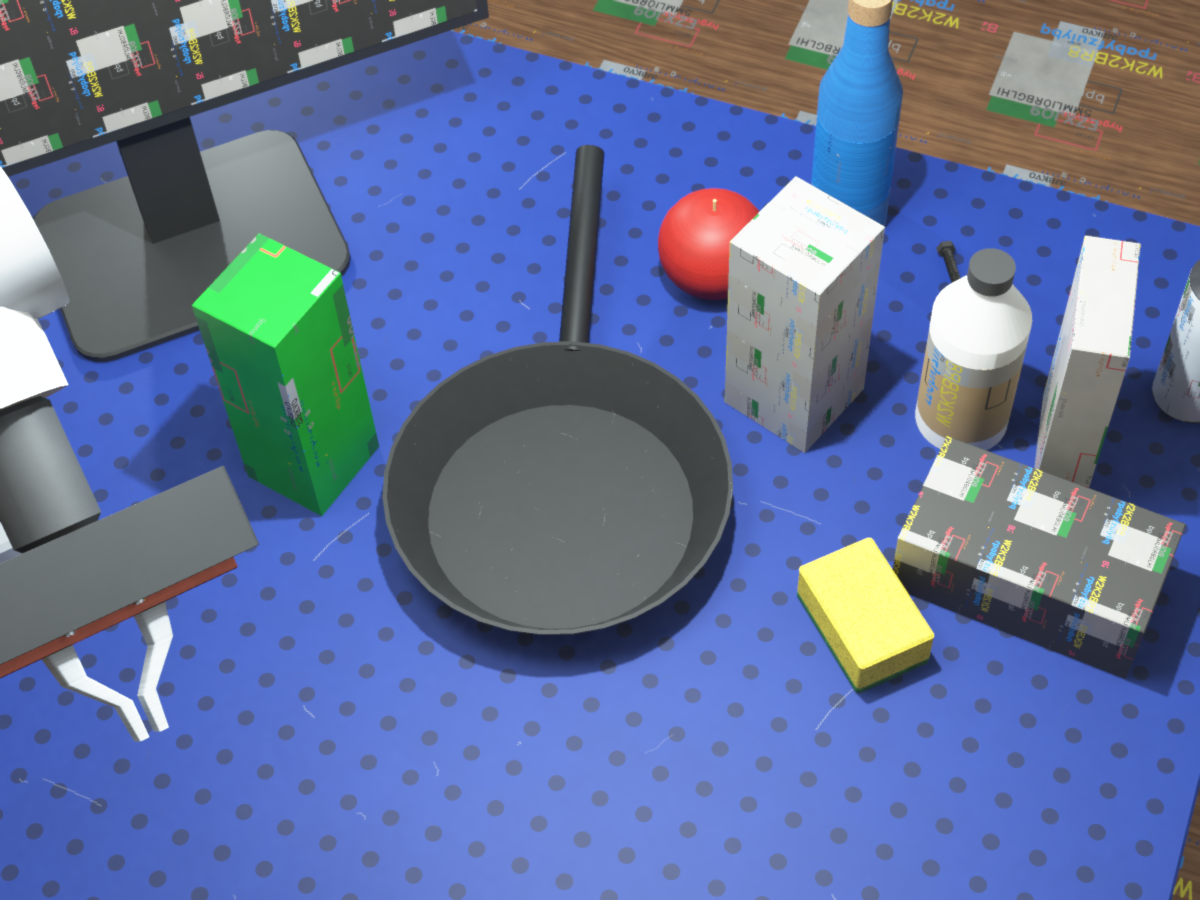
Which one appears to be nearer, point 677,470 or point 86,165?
point 677,470

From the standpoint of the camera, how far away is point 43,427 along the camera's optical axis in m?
0.874

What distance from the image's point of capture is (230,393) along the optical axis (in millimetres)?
1310

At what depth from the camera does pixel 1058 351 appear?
4.396ft

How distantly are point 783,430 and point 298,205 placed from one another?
0.431m

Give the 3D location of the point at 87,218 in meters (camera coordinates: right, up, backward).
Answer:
(-0.402, 0.182, -1.535)

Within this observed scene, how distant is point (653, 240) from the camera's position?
1516mm

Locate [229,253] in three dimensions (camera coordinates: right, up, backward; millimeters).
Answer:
(-286, 152, -1510)

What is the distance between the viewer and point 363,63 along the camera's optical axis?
64.41 inches

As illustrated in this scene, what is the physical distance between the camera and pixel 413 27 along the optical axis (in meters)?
1.444

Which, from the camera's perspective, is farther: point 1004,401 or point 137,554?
point 1004,401

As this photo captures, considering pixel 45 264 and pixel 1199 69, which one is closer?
pixel 45 264

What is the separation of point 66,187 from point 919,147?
1.194 meters

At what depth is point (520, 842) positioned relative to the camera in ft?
4.064

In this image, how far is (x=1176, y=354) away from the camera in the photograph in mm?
1356

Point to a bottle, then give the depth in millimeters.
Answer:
[974,354], 1299 millimeters

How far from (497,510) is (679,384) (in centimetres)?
15.6

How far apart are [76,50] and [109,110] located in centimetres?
6.2
